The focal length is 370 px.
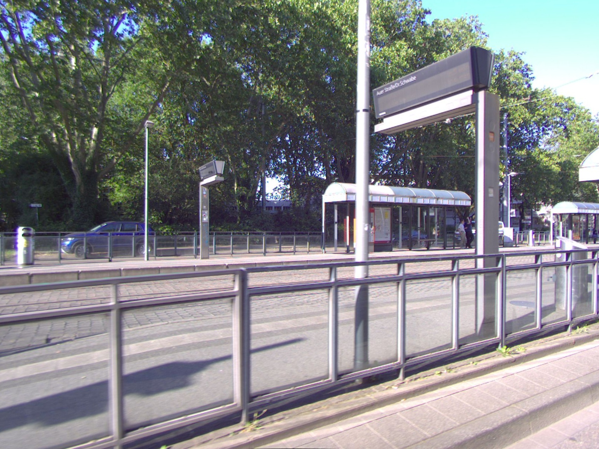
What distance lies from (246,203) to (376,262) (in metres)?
25.8

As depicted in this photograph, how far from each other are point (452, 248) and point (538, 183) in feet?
101

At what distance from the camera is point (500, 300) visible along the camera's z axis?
3.77m

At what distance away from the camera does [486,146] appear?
13.5 ft

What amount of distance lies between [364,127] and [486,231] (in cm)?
213

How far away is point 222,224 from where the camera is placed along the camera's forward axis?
27.3 metres

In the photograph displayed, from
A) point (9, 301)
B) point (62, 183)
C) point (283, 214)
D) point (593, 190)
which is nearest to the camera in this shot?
point (9, 301)

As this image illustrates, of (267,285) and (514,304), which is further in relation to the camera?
(267,285)

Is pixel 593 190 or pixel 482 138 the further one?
pixel 593 190

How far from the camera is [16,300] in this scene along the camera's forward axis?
23.5ft

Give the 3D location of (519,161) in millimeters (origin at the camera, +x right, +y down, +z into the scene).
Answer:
(24018, -6653, 40694)

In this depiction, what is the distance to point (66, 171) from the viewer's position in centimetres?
2285

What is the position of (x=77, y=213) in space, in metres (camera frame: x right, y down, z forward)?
(-13.59, -0.67, 22.36)

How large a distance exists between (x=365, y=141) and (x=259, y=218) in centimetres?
2538

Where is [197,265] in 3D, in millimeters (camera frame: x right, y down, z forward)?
(-3044, 1172, 10982)

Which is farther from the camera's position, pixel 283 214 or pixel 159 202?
pixel 283 214

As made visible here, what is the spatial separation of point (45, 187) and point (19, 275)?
16122 millimetres

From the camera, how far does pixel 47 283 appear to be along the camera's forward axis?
904cm

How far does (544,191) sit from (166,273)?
145 feet

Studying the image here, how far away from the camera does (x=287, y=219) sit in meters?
31.1

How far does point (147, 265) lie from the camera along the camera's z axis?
10.2 meters

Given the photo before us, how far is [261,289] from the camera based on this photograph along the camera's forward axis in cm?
850

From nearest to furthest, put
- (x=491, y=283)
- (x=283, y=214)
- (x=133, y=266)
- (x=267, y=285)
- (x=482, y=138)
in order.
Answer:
1. (x=491, y=283)
2. (x=482, y=138)
3. (x=267, y=285)
4. (x=133, y=266)
5. (x=283, y=214)
